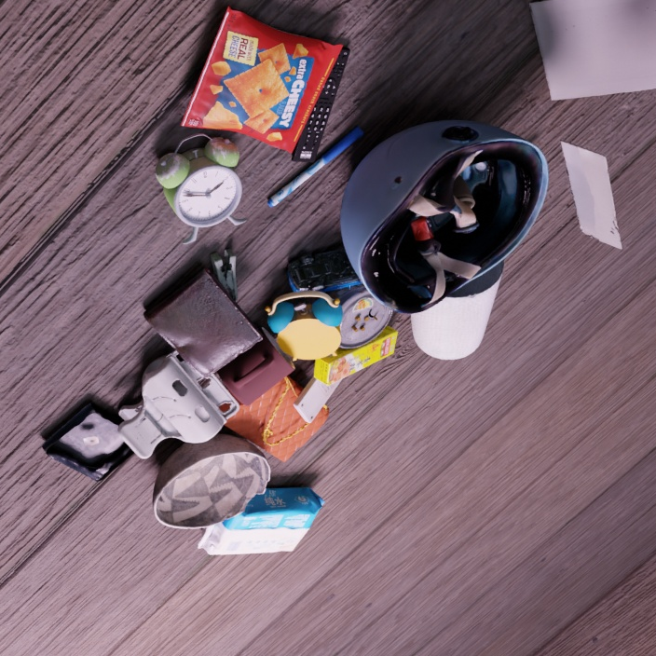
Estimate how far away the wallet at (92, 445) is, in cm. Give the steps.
Endpoints: (58, 461), (107, 412)
True span ≈ 9.2 cm
Span in the image = √((107 − 58)² + (461 − 412)²) = 69 px
Focal length ≈ 860 px
Distance = focal length × true span / span in the image = 860 × 9.2 / 69 = 114.7 cm
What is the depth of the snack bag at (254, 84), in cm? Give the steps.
Endpoints: (203, 66), (330, 110)
True span ≈ 14.1 cm
Span in the image = √((330 − 203)² + (110 − 66)²) = 134 px
Distance = focal length × true span / span in the image = 860 × 14.1 / 134 = 90.5 cm
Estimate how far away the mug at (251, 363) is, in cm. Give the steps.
Endpoints: (224, 386), (277, 345)
True span ≈ 8.9 cm
Span in the image = √((277 − 224)² + (386 − 345)²) = 67 px
Distance = focal length × true span / span in the image = 860 × 8.9 / 67 = 114.2 cm
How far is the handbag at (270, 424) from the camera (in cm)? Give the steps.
Endpoints: (302, 387), (255, 445)
True span ≈ 10.9 cm
Span in the image = √((302 − 255)² + (445 − 387)²) = 75 px
Distance = focal length × true span / span in the image = 860 × 10.9 / 75 = 125.0 cm
